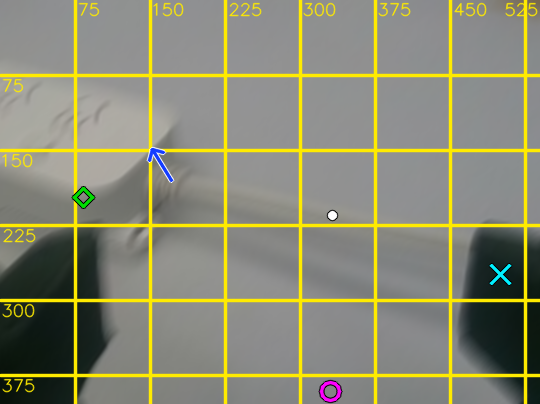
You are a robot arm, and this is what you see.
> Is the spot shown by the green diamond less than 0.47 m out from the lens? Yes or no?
Yes.
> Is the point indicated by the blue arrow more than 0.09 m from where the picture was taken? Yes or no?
Yes.
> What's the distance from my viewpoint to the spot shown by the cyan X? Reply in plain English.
Around 0.089 m.
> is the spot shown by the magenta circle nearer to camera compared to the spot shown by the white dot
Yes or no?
Yes.
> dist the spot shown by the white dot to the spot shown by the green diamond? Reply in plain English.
~0.098 m
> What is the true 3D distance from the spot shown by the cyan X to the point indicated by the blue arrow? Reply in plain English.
approx 0.156 m
